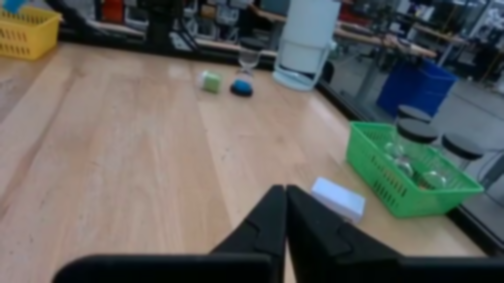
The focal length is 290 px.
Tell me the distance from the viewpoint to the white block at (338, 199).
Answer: 32.9 centimeters
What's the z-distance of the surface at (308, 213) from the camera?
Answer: 7.8 centimeters
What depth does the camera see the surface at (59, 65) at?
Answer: 48.5 centimeters
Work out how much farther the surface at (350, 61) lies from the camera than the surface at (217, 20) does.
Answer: 206.7 centimeters
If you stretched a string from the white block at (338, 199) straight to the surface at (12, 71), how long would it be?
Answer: 49.6 centimeters
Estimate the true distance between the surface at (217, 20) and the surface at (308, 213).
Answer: 220.0 centimeters
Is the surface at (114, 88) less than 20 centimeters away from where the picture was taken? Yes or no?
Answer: No
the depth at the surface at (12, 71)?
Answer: 43.2 centimeters
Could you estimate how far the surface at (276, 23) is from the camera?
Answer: 218.2 centimeters
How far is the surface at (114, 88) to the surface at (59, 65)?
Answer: 11.3 centimeters
